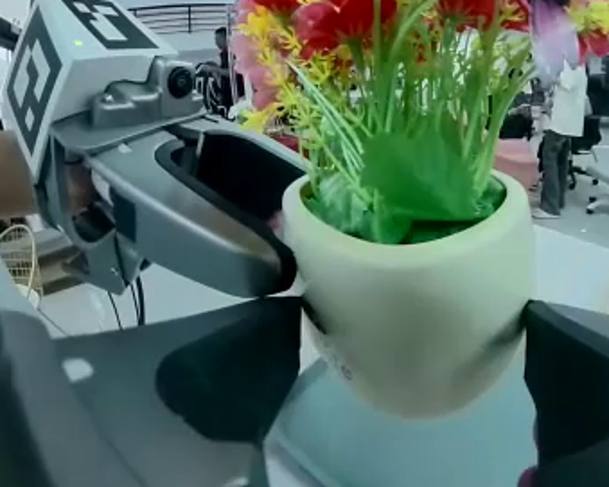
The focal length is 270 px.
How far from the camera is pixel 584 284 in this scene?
24.4cm

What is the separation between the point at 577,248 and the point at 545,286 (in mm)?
130

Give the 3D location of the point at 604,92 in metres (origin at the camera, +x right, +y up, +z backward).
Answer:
(2.914, 1.405, -1.314)

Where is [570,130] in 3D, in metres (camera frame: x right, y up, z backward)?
(1.950, 0.778, -1.259)

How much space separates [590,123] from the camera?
57.28 inches

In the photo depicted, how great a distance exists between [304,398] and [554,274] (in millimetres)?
352

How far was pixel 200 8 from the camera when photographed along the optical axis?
6098 millimetres

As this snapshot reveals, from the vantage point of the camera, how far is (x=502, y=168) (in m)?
1.360

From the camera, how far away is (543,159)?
1.487 m

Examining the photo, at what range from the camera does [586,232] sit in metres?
1.285

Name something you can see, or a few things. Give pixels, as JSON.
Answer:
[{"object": "teal rectangular tray", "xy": [394, 486]}]

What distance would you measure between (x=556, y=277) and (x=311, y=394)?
34.2cm

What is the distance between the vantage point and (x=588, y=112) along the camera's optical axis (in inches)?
54.39

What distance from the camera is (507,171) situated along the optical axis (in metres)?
1.353

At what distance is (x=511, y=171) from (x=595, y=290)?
152.5 cm
